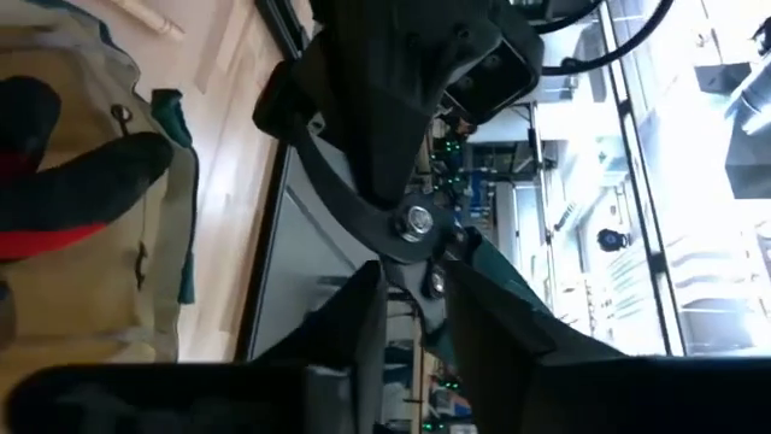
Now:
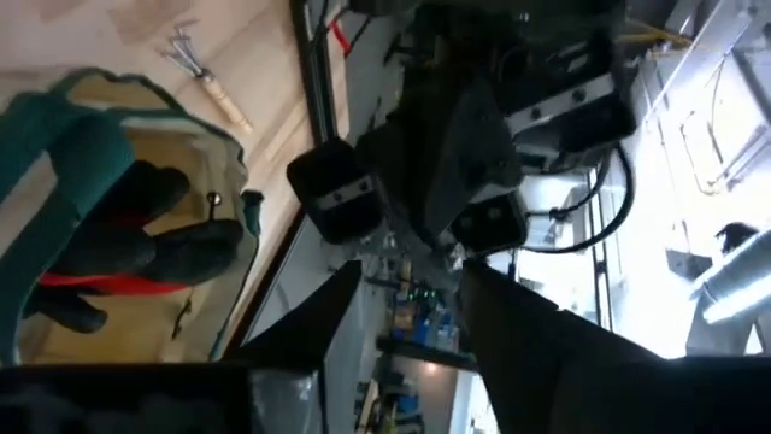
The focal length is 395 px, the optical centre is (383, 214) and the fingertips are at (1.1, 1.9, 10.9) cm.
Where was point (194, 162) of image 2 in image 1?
[67, 68]
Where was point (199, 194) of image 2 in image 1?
[99, 112]
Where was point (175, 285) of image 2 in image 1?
[84, 227]
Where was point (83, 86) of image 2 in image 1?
out of view
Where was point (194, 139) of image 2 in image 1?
[48, 33]
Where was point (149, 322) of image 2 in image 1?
[110, 277]
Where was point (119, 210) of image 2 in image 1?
out of view
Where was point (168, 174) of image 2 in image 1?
[19, 88]
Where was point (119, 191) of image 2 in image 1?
out of view
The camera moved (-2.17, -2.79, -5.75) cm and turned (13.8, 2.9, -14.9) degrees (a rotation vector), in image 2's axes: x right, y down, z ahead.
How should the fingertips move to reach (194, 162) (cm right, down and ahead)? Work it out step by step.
Match in image 1: (67, 68)
Lens distortion: small
Without the rotation = (67, 68) rotated by (-13.8, -2.9, 14.9) degrees = (95, 91)
Shift in x = 95 − 194 = -99 px
Pixels from centre = 95 − 383 = -288 px
Depth = (focal length × move right − pixels from centre × move ahead) / shift = (395 × (-2.17) − (-288) × (-5.75)) / (-99) = (-857.15 − 1656) / (-99) = -2513.15 / (-99) = 25.4 cm
Right of the camera = (x − centre x) × depth / focal length = (194 − 383) × 25.4 / 395 = -12.2 cm
Down from the camera = (y − centre y) × depth / focal length = (162 − 214) × 25.4 / 395 = -3.3 cm
Offset = (right, down, depth) − fingertips = (-12.2, -3.3, 25.4) − (1.1, 1.9, 10.9) = (-13.3, -5.2, 14.5) cm
Between the fingers? no
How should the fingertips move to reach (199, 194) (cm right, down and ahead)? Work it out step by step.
Match in image 1: (99, 112)
Lens distortion: small
Without the rotation = (99, 112) rotated by (-13.8, -2.9, 14.9) degrees = (108, 136)
Shift in x = 108 − 199 = -91 px
Pixels from centre = 108 − 383 = -275 px
Depth = (focal length × move right − pixels from centre × move ahead) / shift = (395 × (-2.17) − (-275) × (-5.75)) / (-91) = (-857.15 − 1581.25) / (-91) = -2438.4 / (-91) = 26.8 cm
Right of the camera = (x − centre x) × depth / focal length = (199 − 383) × 26.8 / 395 = -12.5 cm
Down from the camera = (y − centre y) × depth / focal length = (194 − 214) × 26.8 / 395 = -1.4 cm
Offset = (right, down, depth) − fingertips = (-12.5, -1.4, 26.8) − (1.1, 1.9, 10.9) = (-13.6, -3.3, 15.9) cm
Between the fingers? no
